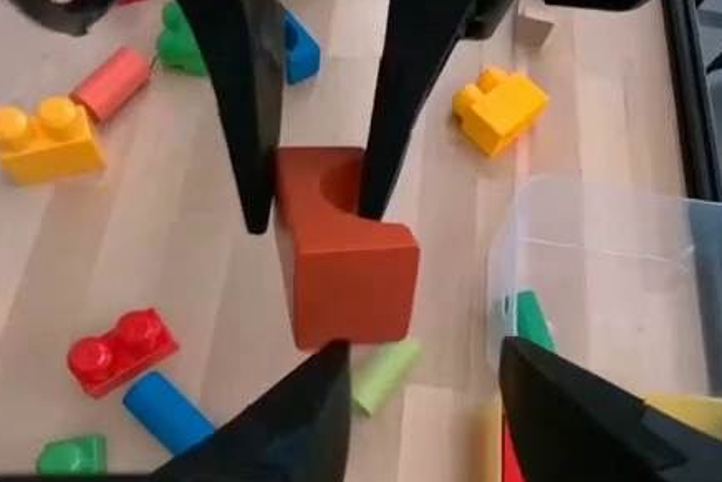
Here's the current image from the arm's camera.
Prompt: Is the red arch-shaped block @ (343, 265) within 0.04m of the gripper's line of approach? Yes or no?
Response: yes

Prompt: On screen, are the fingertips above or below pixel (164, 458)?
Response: In the shot, the fingertips are above pixel (164, 458).

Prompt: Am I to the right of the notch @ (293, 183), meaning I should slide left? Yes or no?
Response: yes

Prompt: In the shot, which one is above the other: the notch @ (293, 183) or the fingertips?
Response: In the shot, the notch @ (293, 183) is above the fingertips.

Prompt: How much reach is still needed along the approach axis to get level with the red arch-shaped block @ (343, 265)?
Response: Looks like 2.2cm.

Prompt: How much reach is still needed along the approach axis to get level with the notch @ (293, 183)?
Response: About 5.3cm, forward only.

